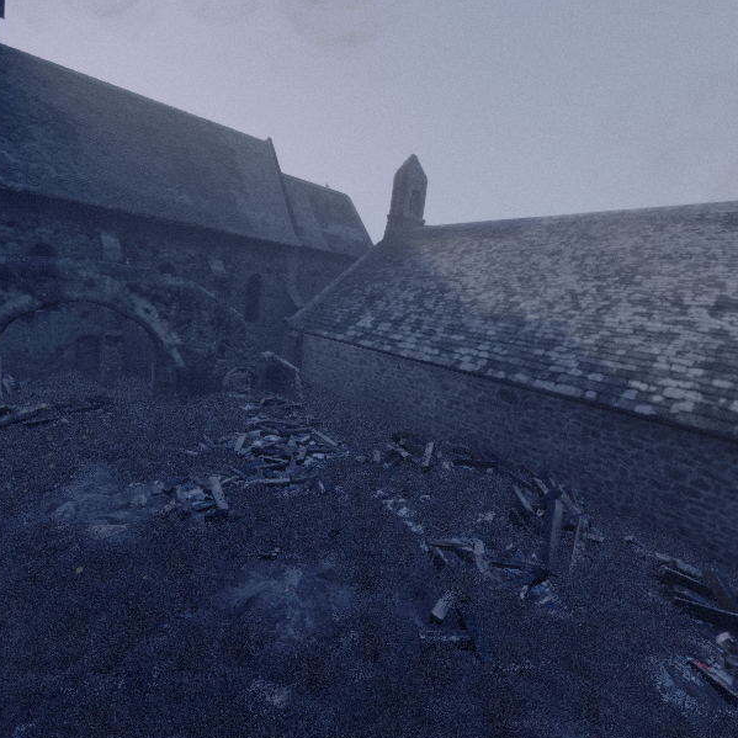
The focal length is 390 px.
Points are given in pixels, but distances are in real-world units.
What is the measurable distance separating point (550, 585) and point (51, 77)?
25.3 m

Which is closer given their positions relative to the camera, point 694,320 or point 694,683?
point 694,683

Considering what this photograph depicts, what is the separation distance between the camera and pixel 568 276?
1359 centimetres

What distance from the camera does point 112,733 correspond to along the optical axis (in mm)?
3738

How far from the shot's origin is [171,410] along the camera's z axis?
12.7 meters

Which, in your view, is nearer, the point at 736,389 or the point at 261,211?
the point at 736,389

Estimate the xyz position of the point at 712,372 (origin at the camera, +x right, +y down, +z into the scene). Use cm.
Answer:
(773, 7, 900)

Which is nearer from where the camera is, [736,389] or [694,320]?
[736,389]

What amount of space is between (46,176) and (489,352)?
17.5 m

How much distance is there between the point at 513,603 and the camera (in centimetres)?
632

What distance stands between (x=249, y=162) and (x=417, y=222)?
10081 mm

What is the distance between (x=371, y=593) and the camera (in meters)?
6.45

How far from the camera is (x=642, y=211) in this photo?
14421 millimetres

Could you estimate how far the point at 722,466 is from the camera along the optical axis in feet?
26.9

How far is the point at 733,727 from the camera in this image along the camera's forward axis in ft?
15.4

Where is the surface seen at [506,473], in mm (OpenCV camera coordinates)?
(3867, 2928, 11212)

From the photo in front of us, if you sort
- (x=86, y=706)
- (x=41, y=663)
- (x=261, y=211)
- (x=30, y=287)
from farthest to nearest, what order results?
(x=261, y=211) > (x=30, y=287) > (x=41, y=663) > (x=86, y=706)

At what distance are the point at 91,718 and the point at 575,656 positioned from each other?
5.62 m

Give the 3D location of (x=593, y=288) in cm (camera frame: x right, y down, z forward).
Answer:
(713, -257, 1262)

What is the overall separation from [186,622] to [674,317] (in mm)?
12685

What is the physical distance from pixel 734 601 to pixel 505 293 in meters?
10.2

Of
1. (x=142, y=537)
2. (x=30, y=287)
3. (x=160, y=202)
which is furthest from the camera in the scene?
(x=160, y=202)

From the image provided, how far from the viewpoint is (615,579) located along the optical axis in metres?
7.09
